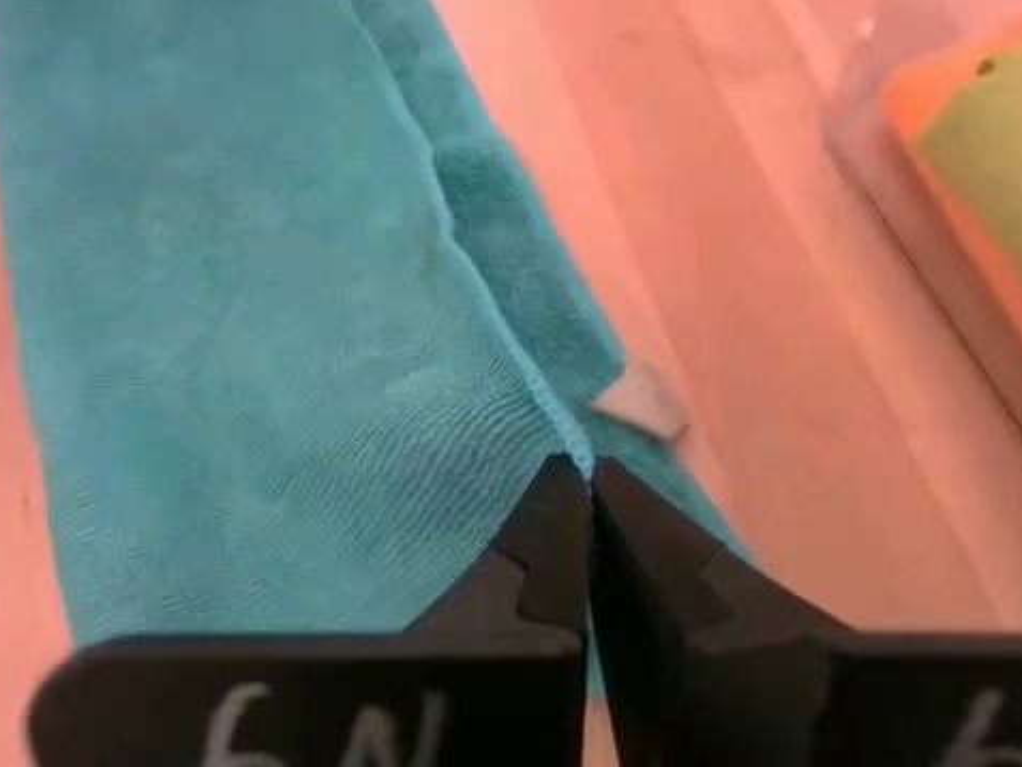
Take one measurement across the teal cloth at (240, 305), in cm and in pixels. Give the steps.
Physical size ≈ 15.5 cm
Edges: (20, 337), (567, 258)
Size in pixels = √((567 − 20)² + (337 − 258)²) = 553 px
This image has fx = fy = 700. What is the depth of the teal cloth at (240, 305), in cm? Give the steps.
Depth = focal length × physical size / size in pixels = 700 × 15.5 / 553 = 19.6 cm
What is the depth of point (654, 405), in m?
0.18
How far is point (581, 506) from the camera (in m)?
0.09
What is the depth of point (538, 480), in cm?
9.8
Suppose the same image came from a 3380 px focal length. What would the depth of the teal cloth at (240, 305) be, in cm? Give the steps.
Depth = focal length × physical size / size in pixels = 3380 × 15.5 / 553 = 94.7 cm
